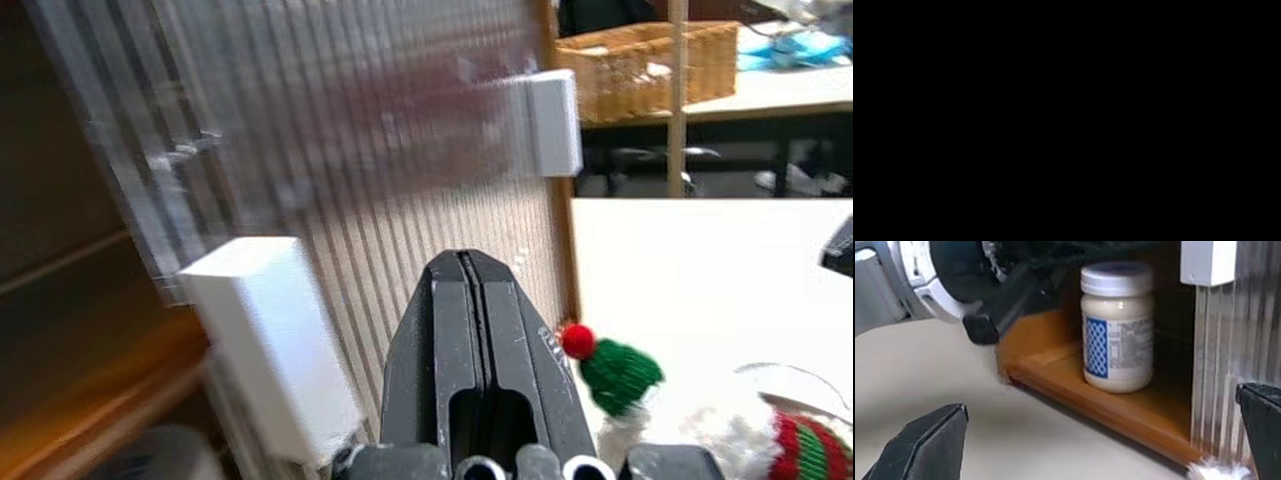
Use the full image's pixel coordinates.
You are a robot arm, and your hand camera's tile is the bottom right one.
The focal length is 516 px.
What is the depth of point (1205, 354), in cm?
27.2
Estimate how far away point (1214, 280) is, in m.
0.246
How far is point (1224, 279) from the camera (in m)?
0.248
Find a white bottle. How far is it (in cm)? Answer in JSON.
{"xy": [1118, 328], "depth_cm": 35.8}
